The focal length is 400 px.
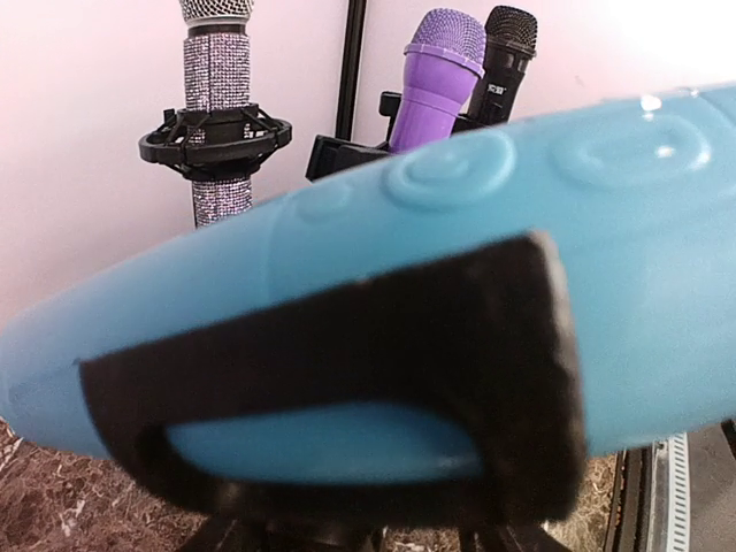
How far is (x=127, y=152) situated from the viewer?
0.47 meters

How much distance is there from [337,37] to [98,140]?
0.58 meters

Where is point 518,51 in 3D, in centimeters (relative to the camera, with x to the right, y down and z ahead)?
(12.5, -17.7, 25.7)

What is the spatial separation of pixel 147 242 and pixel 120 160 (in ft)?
0.47

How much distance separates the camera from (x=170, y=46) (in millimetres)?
459

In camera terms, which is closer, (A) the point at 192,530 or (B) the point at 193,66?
(B) the point at 193,66

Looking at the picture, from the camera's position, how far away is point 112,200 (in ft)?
1.58

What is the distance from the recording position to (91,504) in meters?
0.28

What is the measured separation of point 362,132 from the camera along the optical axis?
3.022ft

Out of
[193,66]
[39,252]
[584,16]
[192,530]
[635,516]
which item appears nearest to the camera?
[193,66]

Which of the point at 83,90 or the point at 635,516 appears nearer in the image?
the point at 635,516

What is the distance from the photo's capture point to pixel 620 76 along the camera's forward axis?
0.57 meters

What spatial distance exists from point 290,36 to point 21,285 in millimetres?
626

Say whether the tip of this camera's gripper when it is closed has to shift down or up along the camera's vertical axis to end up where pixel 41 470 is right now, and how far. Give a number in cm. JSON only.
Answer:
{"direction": "down", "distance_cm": 15.5}

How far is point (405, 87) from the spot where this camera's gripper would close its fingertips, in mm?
207

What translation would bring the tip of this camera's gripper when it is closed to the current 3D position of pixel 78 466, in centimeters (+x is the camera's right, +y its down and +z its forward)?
(-30.0, 14.6, 22.0)

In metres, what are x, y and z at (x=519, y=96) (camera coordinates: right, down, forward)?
(0.325, -0.368, 0.698)

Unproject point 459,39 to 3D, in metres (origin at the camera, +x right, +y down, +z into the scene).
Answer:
(0.056, -0.133, 0.189)

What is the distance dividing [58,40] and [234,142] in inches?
14.65

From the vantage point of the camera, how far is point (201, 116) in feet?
0.65

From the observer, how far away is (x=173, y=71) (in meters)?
0.48

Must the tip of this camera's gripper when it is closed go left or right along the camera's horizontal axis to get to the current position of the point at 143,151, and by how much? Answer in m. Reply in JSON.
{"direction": "left", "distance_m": 0.127}

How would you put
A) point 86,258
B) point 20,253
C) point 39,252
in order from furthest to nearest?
1. point 86,258
2. point 39,252
3. point 20,253

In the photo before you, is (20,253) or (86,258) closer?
(20,253)

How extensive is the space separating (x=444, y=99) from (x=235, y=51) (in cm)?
12.3

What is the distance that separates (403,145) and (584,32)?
0.66 metres

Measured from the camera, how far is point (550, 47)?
2.026 ft
